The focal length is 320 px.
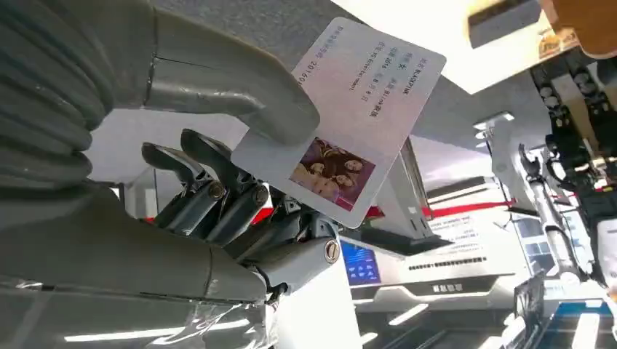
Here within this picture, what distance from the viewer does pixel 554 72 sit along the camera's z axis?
6.058ft

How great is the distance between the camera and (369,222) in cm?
142.6

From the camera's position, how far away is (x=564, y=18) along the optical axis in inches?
7.66

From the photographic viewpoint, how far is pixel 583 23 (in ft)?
0.622

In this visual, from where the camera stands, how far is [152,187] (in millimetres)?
2695

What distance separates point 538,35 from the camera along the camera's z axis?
0.422 metres
